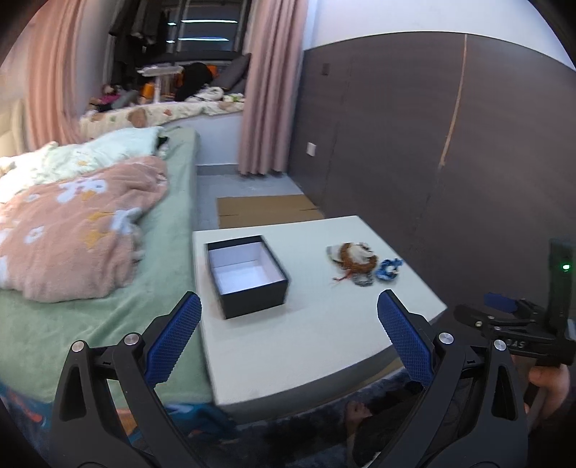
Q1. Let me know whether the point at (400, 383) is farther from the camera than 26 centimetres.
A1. Yes.

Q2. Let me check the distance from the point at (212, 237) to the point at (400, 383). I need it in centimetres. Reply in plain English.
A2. Straight line: 80.5 centimetres.

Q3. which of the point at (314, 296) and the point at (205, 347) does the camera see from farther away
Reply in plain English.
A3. The point at (314, 296) sits farther back.

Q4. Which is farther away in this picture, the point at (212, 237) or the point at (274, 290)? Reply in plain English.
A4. The point at (212, 237) is further away.

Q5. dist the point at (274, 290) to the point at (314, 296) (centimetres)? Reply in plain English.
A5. Estimated: 9.1 centimetres.

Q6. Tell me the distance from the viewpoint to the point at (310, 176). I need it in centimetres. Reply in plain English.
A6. I'd say 163.5 centimetres.

